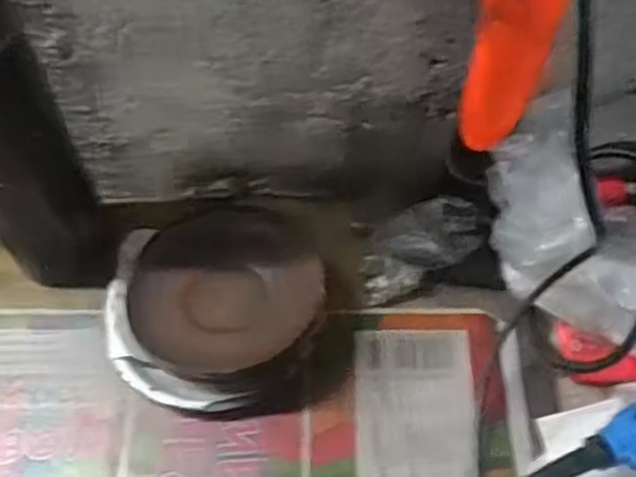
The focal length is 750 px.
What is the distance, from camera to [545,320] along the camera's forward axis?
0.47 meters

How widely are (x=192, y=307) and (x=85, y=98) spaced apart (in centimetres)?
14.4

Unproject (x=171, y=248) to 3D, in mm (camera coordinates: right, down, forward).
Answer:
(-91, 7, 472)

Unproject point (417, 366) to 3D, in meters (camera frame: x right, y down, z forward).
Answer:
(0.062, 0.080, 0.462)

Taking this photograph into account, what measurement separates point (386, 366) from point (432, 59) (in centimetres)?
18.8

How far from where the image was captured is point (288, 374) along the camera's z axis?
45.7 cm

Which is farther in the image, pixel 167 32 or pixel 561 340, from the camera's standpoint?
pixel 561 340

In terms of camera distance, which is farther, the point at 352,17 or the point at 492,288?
the point at 492,288

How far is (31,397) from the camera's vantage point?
0.46 m

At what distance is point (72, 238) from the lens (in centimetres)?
47.1

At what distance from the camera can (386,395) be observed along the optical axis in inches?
17.85

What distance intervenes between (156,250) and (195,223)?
0.03m

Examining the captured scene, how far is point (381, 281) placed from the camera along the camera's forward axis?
1.596ft

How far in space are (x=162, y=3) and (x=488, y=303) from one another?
0.871ft

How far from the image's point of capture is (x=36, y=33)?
42.2 cm

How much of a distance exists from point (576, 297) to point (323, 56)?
0.673 feet

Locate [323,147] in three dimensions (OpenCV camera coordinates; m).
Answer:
(0.004, -0.060, 0.498)

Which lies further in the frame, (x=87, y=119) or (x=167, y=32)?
(x=87, y=119)

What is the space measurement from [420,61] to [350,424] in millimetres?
219

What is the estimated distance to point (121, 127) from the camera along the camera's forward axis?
0.49m

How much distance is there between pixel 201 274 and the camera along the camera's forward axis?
0.46 metres
